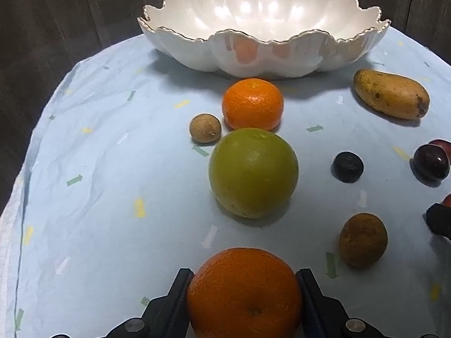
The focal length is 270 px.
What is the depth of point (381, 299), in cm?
11.9
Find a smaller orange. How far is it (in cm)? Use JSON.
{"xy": [253, 104], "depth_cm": 17.3}
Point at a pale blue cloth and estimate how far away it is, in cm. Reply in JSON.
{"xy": [95, 216], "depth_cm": 15.5}
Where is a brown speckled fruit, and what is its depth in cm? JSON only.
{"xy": [363, 240], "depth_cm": 11.9}
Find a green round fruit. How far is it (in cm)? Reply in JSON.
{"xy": [253, 172], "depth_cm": 12.2}
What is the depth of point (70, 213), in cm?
15.7
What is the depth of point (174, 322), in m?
0.080
